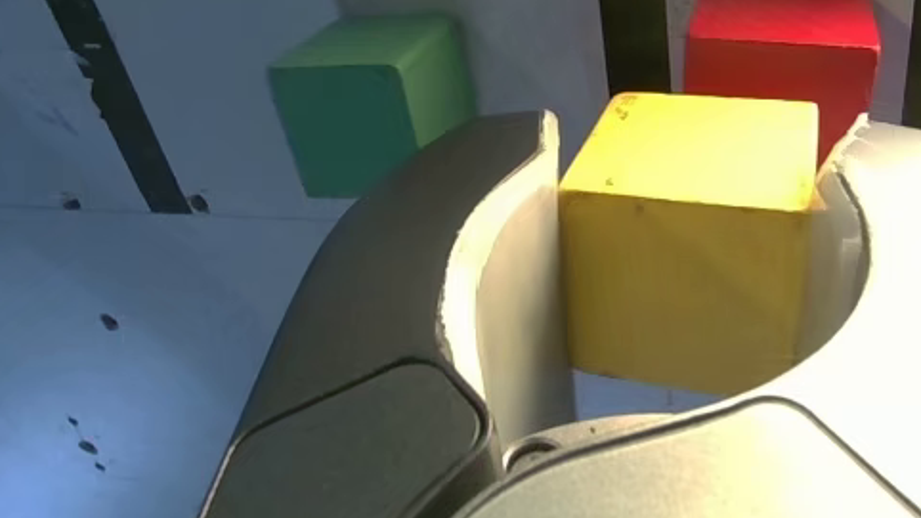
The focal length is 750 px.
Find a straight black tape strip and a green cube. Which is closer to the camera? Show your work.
Straight black tape strip: at (60, 0), depth ≈ 24.8 cm
Green cube: at (367, 98), depth ≈ 18.8 cm
Depths: 18.8 < 24.8
Closer to the camera: green cube
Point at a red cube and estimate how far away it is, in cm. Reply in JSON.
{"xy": [782, 62], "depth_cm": 15.6}
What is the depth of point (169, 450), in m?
0.384
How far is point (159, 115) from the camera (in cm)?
26.3
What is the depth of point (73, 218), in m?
0.306
